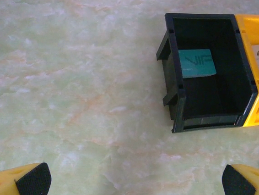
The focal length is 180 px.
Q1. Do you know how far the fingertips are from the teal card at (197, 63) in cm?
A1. 29.1 centimeters

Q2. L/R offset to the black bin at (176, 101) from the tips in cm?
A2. 5.7 centimeters right

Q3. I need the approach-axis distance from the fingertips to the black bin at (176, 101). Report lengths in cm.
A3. 16.7 centimeters

